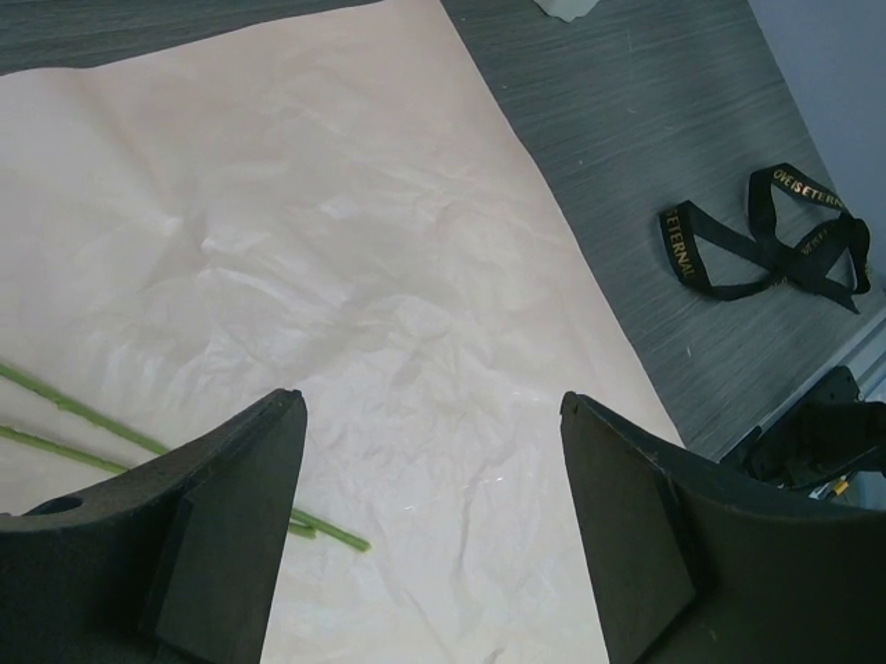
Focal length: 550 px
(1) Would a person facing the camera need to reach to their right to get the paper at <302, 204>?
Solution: yes
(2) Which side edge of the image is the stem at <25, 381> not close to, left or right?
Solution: right
